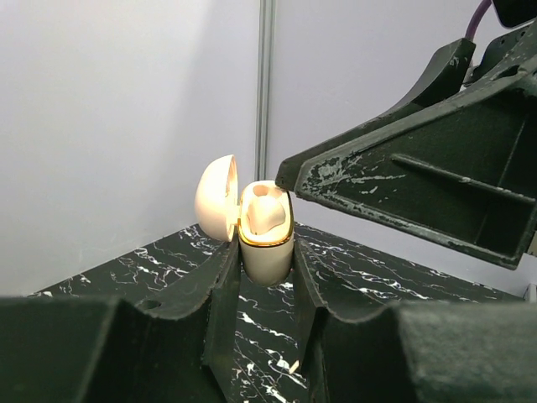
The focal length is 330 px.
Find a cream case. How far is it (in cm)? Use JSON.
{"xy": [262, 216], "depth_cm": 12.9}
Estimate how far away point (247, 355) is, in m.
0.494
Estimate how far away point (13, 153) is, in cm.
51.5
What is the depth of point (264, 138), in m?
0.994
